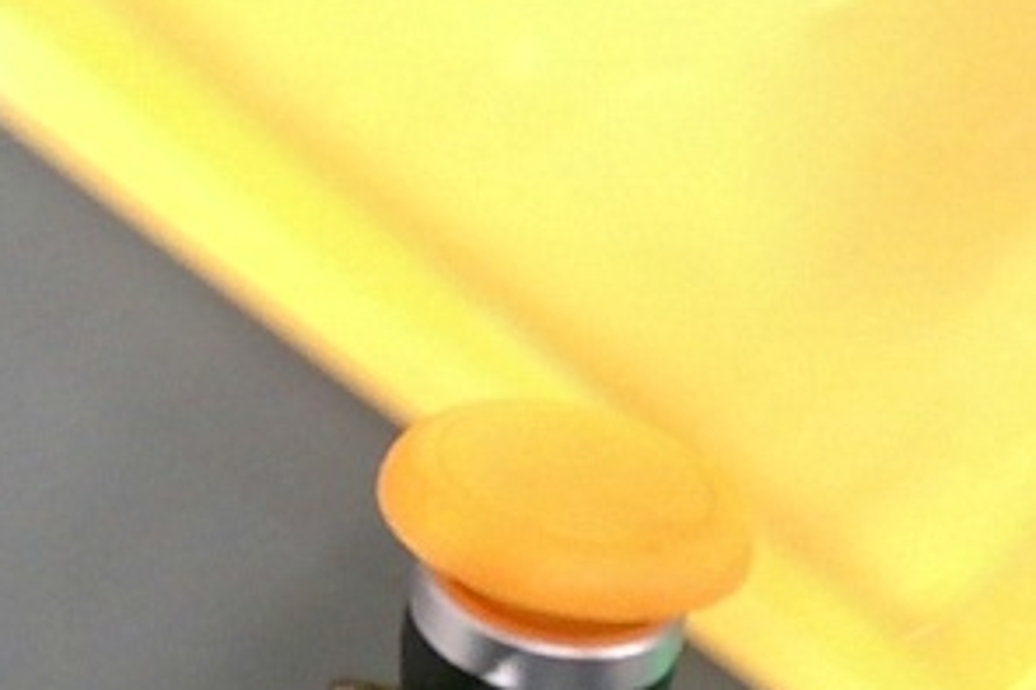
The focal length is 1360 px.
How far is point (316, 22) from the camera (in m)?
0.296
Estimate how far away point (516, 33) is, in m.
0.302
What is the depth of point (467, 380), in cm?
30.3
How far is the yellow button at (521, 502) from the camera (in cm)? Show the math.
True size ≈ 3.8 cm
Endpoints: (386, 457), (745, 577)
Apparent size = sqrt((745 - 386)^2 + (577 - 457)^2) = 379 px
Distance = focal length * true size / apparent size = 1360 * 3.8 / 379 = 13.6 cm
